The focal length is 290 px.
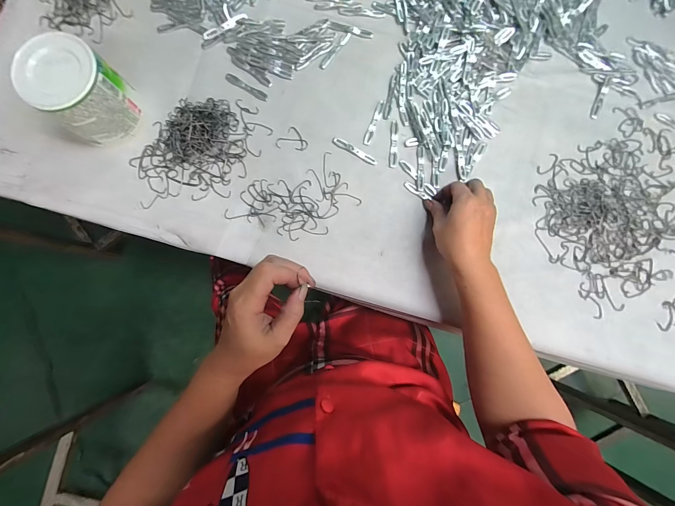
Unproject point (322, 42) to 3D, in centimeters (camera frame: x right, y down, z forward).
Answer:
(-2.2, -31.0, 43.4)

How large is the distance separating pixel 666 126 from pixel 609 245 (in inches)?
8.11

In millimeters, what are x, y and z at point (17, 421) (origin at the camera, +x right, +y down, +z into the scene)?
(-1109, 586, 1022)

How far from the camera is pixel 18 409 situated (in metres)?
1.033

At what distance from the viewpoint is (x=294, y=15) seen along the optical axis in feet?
1.439

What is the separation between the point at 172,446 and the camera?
0.914 feet

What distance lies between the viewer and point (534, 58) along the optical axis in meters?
0.441

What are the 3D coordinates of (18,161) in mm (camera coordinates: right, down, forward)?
(-437, -125, 403)

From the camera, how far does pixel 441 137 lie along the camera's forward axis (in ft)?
1.371

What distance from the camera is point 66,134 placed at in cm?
40.1

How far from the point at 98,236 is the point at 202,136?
2.954 ft

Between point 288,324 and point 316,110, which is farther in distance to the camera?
point 316,110

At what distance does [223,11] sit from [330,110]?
21.9 centimetres

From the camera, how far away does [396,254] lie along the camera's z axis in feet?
1.322

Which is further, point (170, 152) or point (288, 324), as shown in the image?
point (170, 152)

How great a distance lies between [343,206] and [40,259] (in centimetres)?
133.4

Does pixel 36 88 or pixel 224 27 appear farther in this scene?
pixel 224 27

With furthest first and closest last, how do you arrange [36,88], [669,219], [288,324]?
[669,219]
[36,88]
[288,324]

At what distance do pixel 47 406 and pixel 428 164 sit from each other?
1.515 meters

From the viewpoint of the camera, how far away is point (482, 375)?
333 millimetres

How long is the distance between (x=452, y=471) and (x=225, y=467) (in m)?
0.174

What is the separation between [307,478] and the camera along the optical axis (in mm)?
220

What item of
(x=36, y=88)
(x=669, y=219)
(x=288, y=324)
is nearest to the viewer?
(x=288, y=324)
